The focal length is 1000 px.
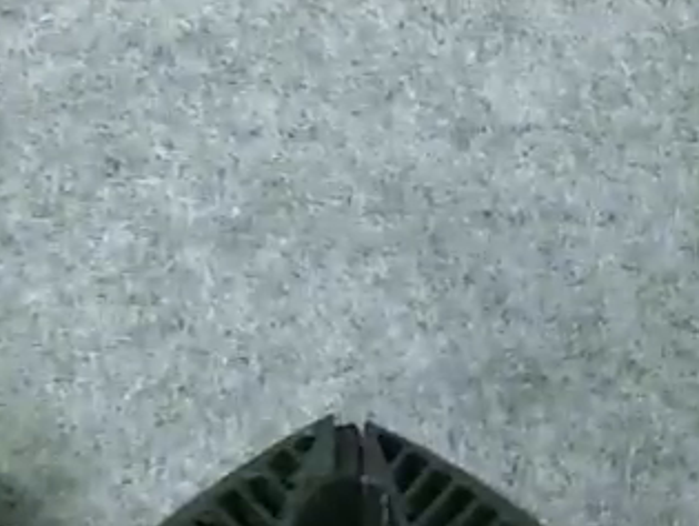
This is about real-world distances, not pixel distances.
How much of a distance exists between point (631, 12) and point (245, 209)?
0.096 m

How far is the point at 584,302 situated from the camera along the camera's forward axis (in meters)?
0.200

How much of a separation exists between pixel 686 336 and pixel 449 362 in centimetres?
4.9

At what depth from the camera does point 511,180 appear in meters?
0.208

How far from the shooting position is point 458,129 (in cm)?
21.1

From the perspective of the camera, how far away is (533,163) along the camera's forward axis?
8.23 inches

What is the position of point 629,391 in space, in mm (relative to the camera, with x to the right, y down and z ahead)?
(55, 25, 194)

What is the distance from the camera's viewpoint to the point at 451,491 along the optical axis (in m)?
0.116

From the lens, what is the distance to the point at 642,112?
214mm

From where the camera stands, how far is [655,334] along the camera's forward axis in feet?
0.651

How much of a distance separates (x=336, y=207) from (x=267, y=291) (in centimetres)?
2.2

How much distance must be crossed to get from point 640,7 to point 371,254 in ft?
0.275

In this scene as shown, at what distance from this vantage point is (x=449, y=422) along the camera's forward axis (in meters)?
0.191

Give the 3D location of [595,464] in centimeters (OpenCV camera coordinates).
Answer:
(4.7, 3.9, 18.9)

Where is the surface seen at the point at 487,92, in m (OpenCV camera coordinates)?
(0.029, -0.036, 0.214)

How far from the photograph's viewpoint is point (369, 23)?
21.7 centimetres

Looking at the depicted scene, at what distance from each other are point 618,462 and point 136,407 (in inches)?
3.62
